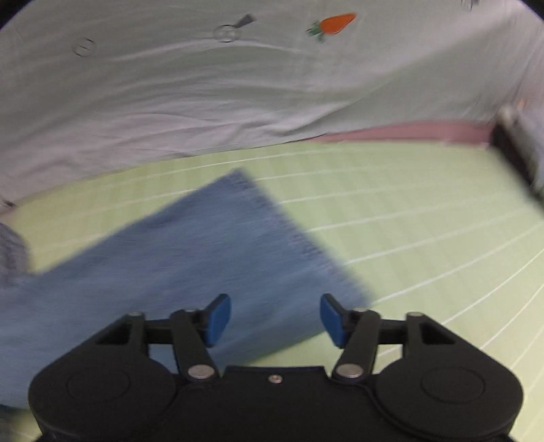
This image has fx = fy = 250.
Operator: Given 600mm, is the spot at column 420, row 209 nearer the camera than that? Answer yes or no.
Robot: Yes
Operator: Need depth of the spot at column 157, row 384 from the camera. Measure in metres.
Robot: The spot at column 157, row 384 sits about 0.047m away.
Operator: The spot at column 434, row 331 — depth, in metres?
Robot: Looks like 0.073m.
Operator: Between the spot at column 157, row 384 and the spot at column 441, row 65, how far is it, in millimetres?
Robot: Roughly 499mm.
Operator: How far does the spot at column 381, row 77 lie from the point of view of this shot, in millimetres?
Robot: It's 290mm away.
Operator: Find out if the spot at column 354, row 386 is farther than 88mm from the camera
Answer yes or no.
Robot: No
